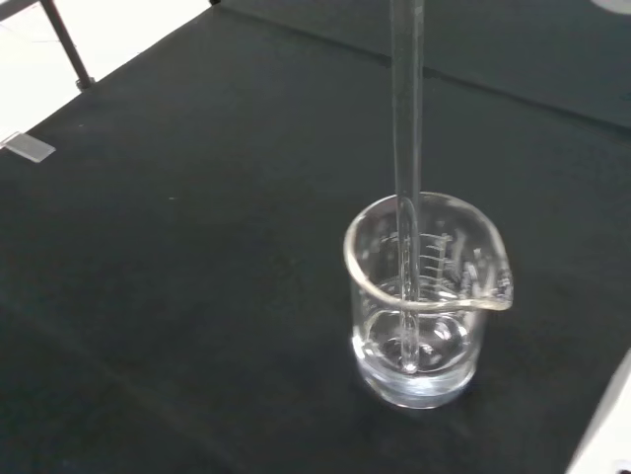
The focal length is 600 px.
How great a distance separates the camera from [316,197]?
420 millimetres

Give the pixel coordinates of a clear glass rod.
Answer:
[404, 149]

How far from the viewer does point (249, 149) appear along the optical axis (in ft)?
1.507

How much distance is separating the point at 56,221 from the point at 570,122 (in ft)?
1.242

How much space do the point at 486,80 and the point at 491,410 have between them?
290mm

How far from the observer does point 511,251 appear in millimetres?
376

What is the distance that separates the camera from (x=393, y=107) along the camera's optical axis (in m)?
0.464

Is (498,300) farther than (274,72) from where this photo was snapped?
No

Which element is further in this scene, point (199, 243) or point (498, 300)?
point (199, 243)

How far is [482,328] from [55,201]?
313 mm

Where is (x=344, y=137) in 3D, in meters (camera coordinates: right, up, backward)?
(0.020, 0.077, -0.461)

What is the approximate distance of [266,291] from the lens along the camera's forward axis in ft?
1.209

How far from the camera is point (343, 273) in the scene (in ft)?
1.228

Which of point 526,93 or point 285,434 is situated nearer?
point 285,434

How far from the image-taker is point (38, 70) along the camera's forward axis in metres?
1.901

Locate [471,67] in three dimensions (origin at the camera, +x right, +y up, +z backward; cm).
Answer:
(12.9, 14.3, -50.9)

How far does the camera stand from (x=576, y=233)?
38.2cm

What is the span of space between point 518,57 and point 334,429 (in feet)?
1.184
